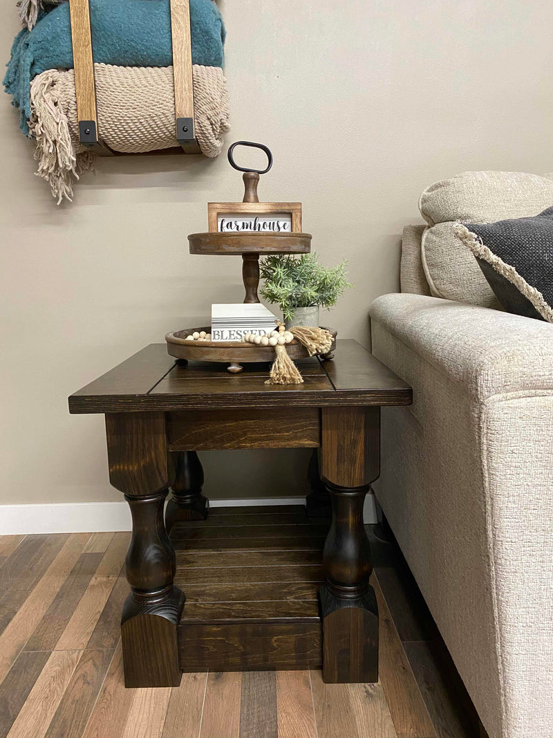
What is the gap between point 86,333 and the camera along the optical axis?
1.56 m

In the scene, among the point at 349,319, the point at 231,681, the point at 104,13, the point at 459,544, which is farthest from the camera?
the point at 349,319

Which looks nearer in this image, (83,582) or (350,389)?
(350,389)

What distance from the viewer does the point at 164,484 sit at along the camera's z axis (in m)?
0.95

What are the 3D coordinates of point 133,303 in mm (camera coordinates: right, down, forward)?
(-408, -187, 1551)

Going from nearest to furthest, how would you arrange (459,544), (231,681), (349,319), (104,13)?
(459,544)
(231,681)
(104,13)
(349,319)

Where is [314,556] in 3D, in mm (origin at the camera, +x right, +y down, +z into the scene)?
(83, 410, 1193)

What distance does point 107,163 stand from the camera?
4.85 ft

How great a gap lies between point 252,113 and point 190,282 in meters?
0.48

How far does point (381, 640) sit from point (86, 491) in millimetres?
960

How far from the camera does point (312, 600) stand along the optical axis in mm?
1043

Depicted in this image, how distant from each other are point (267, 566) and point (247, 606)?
0.13 metres

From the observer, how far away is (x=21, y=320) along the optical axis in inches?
61.1

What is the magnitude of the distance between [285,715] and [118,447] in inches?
21.6

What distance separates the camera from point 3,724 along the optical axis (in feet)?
3.08

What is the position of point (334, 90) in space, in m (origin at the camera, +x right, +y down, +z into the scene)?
(0.16, -0.74, 1.46)

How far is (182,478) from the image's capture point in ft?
4.67

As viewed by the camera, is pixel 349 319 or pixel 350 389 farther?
pixel 349 319

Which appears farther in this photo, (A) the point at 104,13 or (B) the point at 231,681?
(A) the point at 104,13

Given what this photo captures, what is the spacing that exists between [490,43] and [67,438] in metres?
1.61

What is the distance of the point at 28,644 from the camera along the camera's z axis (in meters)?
1.15

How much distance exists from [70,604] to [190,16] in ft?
4.69

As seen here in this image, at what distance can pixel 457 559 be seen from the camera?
82 cm
